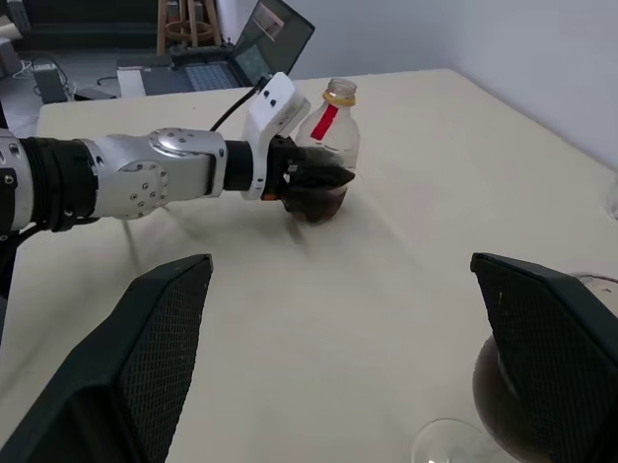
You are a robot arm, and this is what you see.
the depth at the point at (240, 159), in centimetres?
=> approx. 34.4 centimetres
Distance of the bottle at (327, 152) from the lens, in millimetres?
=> approx. 383 millimetres
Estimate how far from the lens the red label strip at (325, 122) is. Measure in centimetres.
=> approx. 37.5 centimetres
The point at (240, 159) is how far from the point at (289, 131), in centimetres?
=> approx. 5.0 centimetres
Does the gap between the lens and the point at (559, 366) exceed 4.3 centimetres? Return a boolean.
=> true
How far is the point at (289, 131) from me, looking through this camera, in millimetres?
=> approx. 340 millimetres
